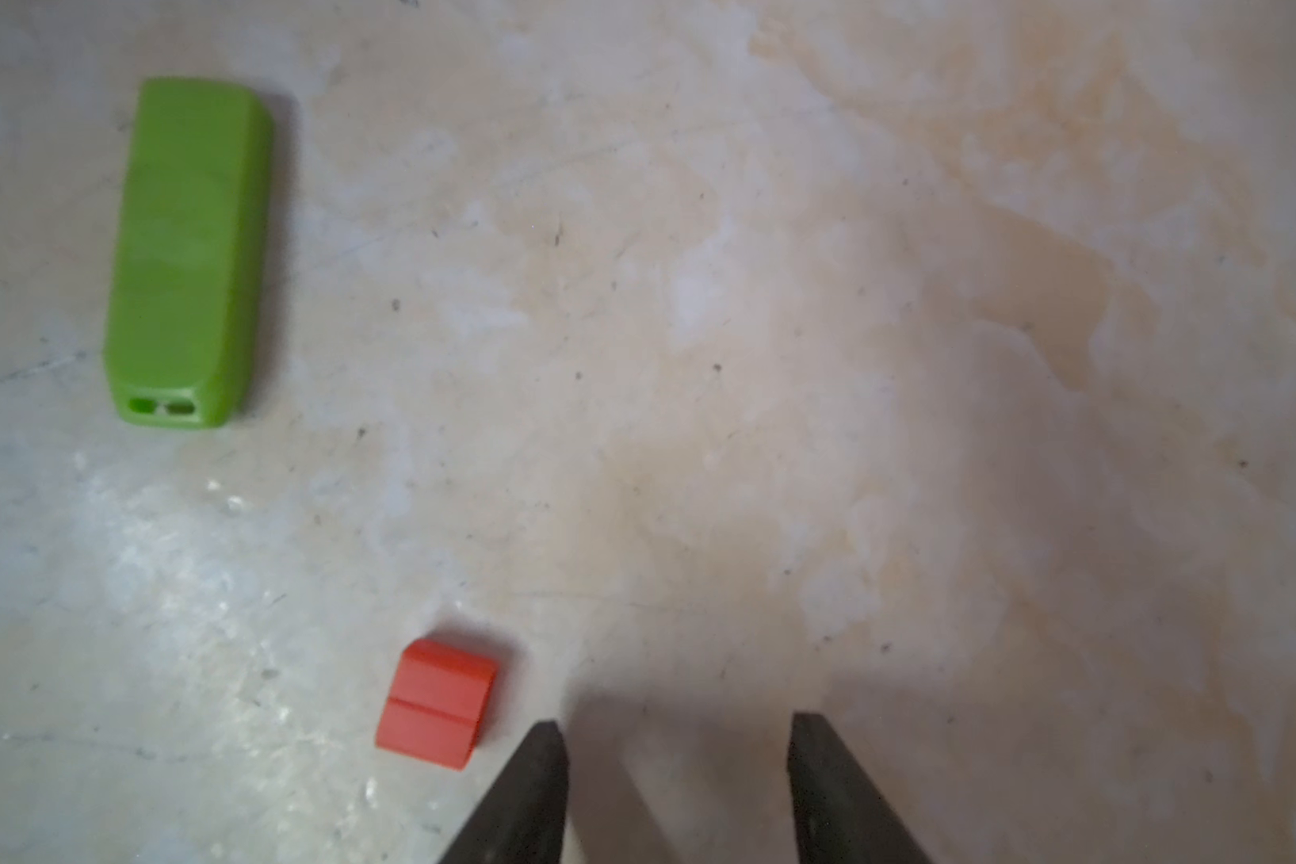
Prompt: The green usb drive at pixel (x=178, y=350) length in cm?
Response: 5.9 cm

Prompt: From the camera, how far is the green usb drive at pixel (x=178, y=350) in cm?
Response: 9.1 cm

